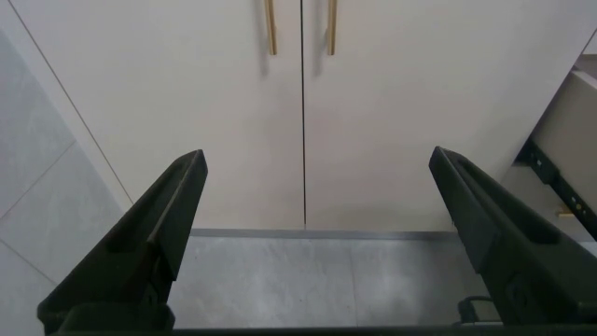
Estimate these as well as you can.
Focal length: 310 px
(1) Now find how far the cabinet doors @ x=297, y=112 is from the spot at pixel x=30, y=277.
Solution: approx. 52.2 centimetres
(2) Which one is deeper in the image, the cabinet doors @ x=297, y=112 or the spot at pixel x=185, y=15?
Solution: the cabinet doors @ x=297, y=112
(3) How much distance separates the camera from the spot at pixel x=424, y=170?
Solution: approx. 60.3 centimetres
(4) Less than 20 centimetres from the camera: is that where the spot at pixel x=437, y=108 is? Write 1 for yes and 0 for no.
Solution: 0
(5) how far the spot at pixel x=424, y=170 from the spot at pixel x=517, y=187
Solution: approx. 21.1 centimetres
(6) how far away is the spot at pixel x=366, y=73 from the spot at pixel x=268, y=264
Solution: approx. 57.0 centimetres
